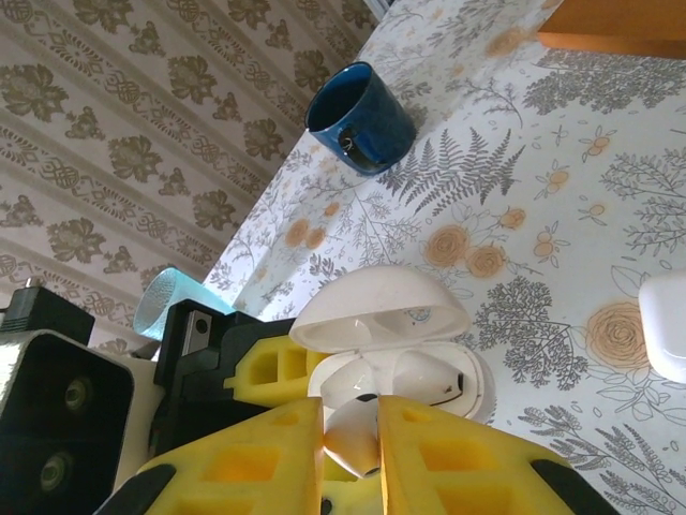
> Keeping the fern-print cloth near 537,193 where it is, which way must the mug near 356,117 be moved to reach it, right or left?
right
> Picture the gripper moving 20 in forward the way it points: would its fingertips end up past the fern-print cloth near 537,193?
yep
